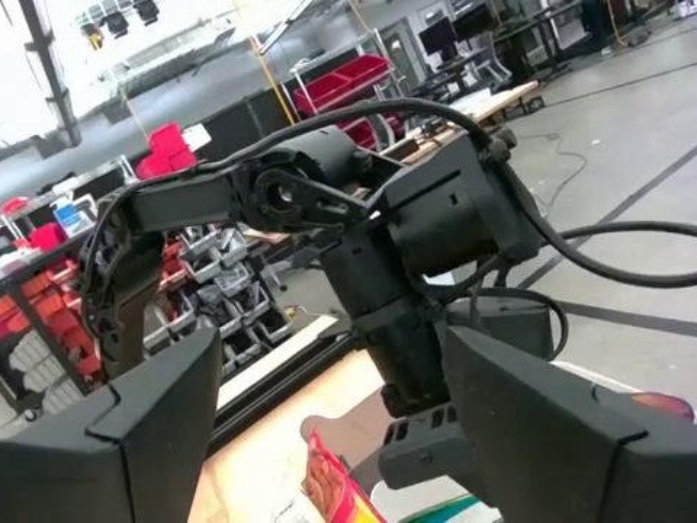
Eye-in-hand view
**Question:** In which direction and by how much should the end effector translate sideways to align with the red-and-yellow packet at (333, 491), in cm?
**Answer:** right by 2.3 cm

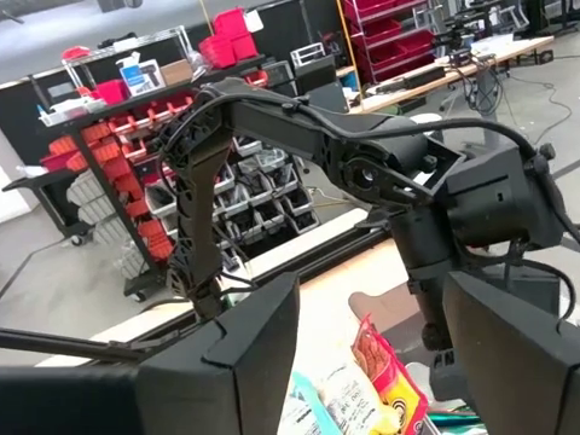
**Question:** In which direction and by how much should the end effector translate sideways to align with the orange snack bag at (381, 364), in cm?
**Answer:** right by 3.4 cm

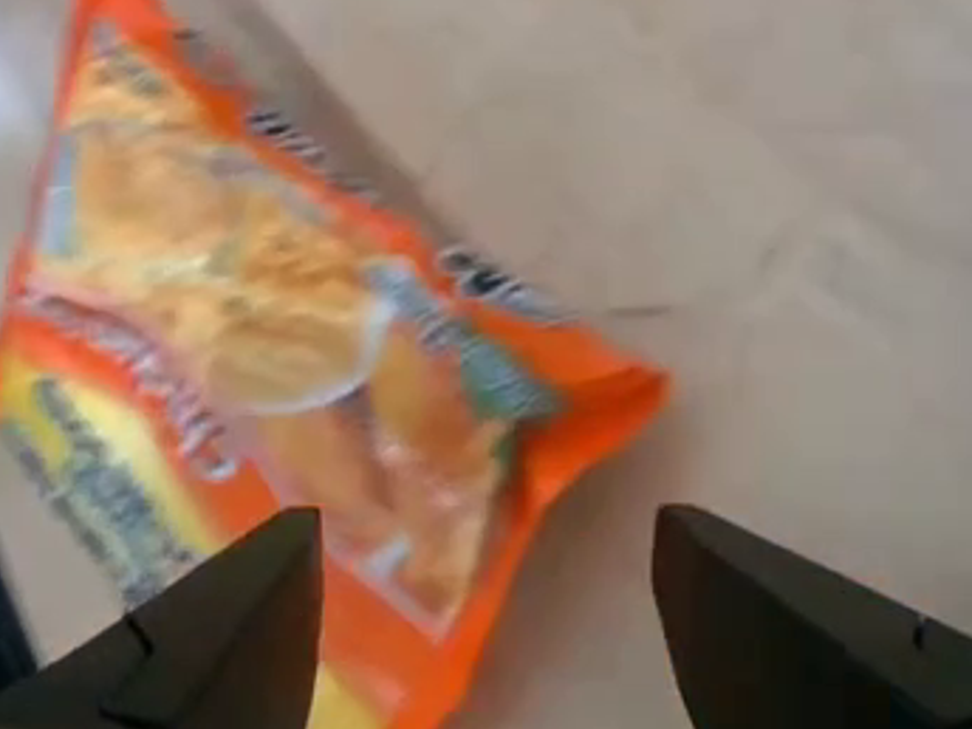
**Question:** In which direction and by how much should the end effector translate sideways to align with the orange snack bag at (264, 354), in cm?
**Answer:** left by 3.3 cm

